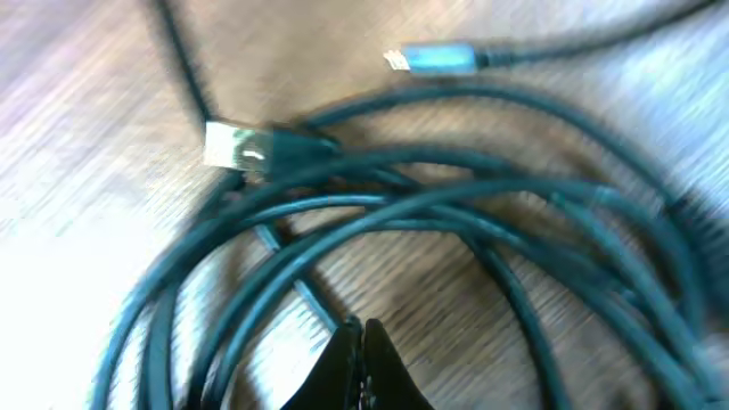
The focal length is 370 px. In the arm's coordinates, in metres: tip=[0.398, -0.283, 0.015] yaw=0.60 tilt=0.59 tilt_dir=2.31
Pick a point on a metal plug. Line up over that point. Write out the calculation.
Metal plug: pixel (242, 146)
Going straight down, the gripper lands at: (368, 322)
Error right in the picture ~ -0.031 m
Error up in the picture ~ 0.049 m
Picture right, in the arm's axes = (cos(yaw), sin(yaw)) = (cos(0.60), sin(0.60)) = (0.825, 0.565)
Picture up, in the arm's axes = (-sin(yaw), cos(yaw)) = (-0.565, 0.825)
Move = error right * picture right + error up * picture up = -0.031 * (0.825, 0.565) + 0.049 * (-0.565, 0.825) = (-0.053, 0.023) m
Goal = tip + move = (0.398, -0.283) + (-0.053, 0.023) = (0.345, -0.260) m
Length of the move = sqrt((-0.053)**2 + 0.023**2) = 0.058 m
Lined up already (within 0.02 m)? 0.058 >= 0.02, so no
